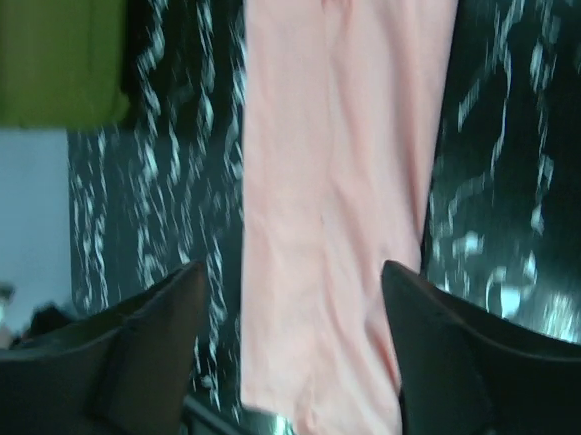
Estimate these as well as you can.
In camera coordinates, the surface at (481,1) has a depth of 263 millimetres.
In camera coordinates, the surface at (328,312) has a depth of 371 millimetres.
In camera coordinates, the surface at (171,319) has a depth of 102 millimetres.
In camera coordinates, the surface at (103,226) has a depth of 616 millimetres.
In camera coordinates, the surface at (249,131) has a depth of 403 millimetres.
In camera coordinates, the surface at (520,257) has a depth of 269 millimetres.
